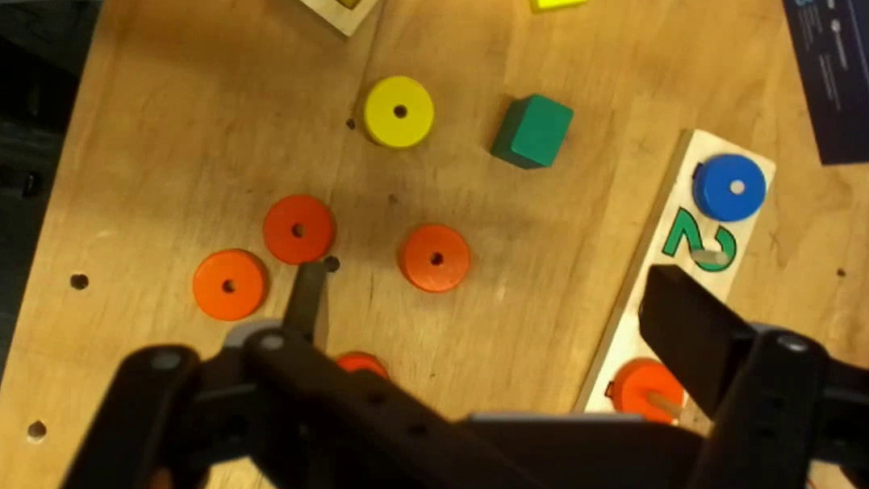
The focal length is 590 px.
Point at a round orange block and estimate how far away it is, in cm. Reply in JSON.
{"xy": [229, 283], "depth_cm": 30.7}
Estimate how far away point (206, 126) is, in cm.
30.9
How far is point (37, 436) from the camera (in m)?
0.305
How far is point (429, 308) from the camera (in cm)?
32.4
